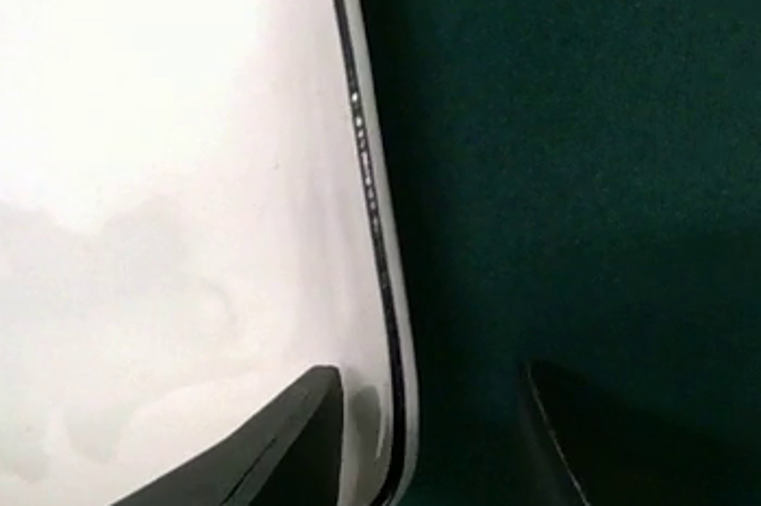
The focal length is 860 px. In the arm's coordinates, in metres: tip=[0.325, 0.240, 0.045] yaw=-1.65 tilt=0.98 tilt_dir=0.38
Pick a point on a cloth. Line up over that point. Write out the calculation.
Cloth: pixel (735, 68)
Going straight down, the gripper lands at: (426, 382)
Gap right in the picture ≈ 0.050 m
Gap up in the picture ≈ 0.049 m
Picture right, in the arm's axes = (cos(yaw), sin(yaw)) = (cos(-1.65), sin(-1.65)) = (-0.079, -0.997)
Picture up, in the arm's axes = (-sin(yaw), cos(yaw)) = (0.997, -0.079)
Move = gap right × picture right + gap up × picture up = 0.050 × (-0.079, -0.997) + 0.049 × (0.997, -0.079) = (0.045, -0.054) m
Goal = tip + move = (0.325, 0.240) + (0.045, -0.054) = (0.370, 0.186) m
Length of the move = √(0.045² + (-0.054)²) = 0.070 m
Already lined up (within 0.02 m)? 0.070 ≥ 0.02, so no
